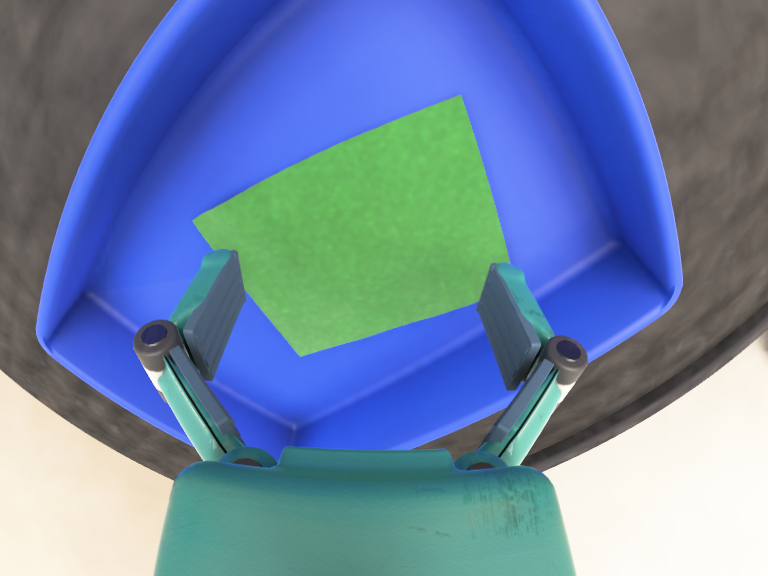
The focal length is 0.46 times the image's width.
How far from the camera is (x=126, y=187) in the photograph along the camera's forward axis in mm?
131

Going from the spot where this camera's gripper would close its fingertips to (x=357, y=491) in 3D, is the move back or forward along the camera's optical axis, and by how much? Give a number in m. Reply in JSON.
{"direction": "back", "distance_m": 0.087}

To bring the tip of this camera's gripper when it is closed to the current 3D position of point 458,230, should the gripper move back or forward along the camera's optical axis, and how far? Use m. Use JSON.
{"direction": "forward", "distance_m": 0.032}

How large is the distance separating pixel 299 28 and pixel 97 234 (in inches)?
5.31

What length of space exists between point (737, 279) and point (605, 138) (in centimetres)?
26.0

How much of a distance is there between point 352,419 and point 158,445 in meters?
0.281

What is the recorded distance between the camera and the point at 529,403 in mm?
81

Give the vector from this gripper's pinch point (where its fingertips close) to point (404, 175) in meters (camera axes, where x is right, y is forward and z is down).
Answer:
(0.017, 0.013, -0.046)

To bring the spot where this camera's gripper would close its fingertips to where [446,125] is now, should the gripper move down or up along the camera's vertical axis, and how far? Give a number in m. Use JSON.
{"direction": "up", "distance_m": 0.065}

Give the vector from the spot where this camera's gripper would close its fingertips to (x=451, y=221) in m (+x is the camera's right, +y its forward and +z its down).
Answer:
(0.040, 0.028, -0.029)

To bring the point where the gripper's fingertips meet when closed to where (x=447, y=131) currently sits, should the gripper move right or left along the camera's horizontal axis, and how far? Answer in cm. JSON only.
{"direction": "right", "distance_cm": 3.5}

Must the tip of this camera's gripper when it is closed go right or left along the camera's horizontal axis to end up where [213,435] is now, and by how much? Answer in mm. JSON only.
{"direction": "left", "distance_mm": 32}

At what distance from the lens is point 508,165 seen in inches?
5.82

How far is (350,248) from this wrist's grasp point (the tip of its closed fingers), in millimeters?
40

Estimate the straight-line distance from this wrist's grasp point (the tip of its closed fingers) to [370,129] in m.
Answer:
0.063

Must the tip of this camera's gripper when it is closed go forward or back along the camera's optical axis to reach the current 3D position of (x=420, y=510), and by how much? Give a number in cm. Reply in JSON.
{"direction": "back", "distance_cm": 8.9}

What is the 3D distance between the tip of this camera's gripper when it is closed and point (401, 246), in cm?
4.2

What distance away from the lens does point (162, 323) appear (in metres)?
0.089

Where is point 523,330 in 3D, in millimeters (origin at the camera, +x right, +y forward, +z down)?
(44, 104, 13)

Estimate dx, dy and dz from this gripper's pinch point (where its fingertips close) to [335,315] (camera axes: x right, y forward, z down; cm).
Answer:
(-2.0, 6.3, 1.9)
